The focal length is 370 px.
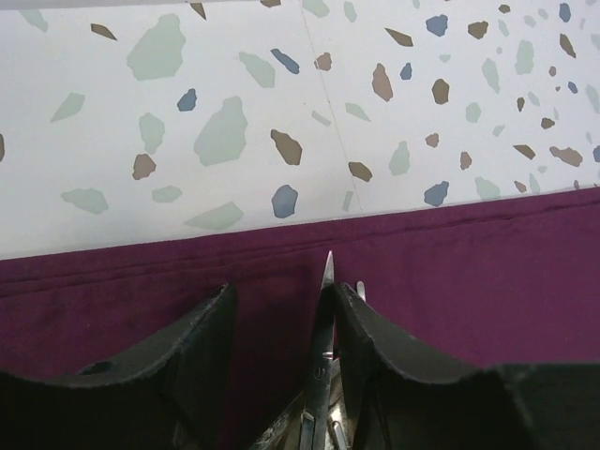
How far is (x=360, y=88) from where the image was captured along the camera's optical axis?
0.189 m

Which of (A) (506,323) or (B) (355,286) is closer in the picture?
(B) (355,286)

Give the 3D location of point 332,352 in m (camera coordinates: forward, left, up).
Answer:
(0.156, -0.011, -0.053)

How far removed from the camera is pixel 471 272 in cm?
19.7

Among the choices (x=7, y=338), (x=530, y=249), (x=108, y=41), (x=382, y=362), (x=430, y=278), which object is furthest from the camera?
(x=530, y=249)

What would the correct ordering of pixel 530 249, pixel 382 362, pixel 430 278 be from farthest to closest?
1. pixel 530 249
2. pixel 430 278
3. pixel 382 362

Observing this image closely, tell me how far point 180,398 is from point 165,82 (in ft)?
0.434

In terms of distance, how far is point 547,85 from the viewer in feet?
0.792

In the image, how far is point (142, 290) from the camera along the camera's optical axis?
0.459 ft

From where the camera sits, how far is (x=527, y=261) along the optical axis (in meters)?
0.212

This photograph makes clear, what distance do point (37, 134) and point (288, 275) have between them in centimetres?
11.2

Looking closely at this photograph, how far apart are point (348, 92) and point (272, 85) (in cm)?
4.0

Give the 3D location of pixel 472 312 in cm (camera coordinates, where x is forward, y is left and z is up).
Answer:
(19.4, -8.8, -4.5)

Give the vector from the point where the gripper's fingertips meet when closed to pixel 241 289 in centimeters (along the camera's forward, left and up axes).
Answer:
(0.5, 1.9, -0.1)

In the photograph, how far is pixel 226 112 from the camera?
16.3cm

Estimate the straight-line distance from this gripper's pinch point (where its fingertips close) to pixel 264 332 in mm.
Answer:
22

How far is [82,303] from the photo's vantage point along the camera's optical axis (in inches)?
5.21

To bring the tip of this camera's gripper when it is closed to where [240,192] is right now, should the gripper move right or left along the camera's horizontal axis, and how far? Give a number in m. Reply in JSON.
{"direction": "left", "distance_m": 0.021}

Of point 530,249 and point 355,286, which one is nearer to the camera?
point 355,286

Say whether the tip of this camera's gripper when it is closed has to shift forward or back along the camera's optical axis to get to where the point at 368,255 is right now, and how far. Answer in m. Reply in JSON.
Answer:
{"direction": "forward", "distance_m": 0.027}

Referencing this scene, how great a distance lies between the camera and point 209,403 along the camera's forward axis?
0.093 meters

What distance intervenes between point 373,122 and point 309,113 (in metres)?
0.035

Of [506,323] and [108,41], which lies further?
[506,323]

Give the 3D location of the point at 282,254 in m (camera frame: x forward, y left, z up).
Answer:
(0.161, 0.010, -0.012)

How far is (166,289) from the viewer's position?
143mm

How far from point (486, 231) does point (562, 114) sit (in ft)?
0.373

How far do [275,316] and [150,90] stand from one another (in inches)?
4.29
